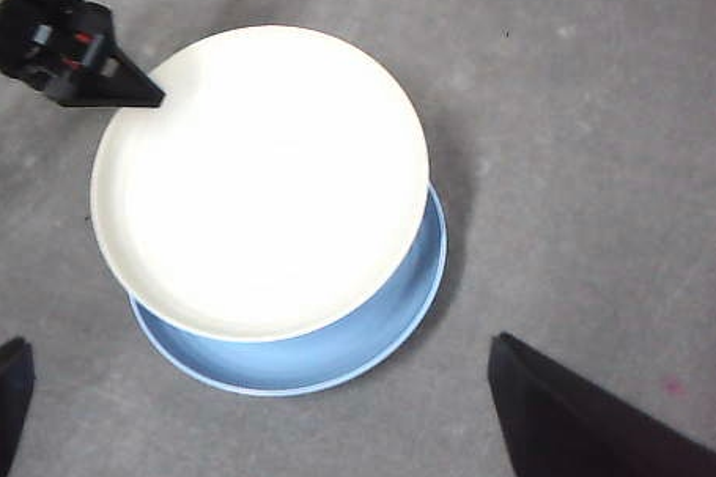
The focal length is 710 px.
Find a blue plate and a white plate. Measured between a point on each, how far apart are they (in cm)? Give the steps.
Blue plate: pixel (313, 362), depth ~ 40.6 cm
White plate: pixel (257, 202), depth ~ 43.0 cm
Gap in the image plane ~ 9.7 cm
Depth gap = 43.0 - 40.6 = 2.4 cm
Straight-line distance = sqrt(gap in the image plane**2 + depth gap**2) = sqrt(9.7**2 + 2.4**2) = 10.0 cm
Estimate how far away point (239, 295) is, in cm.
40.2
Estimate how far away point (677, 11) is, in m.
0.517
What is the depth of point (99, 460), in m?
0.405
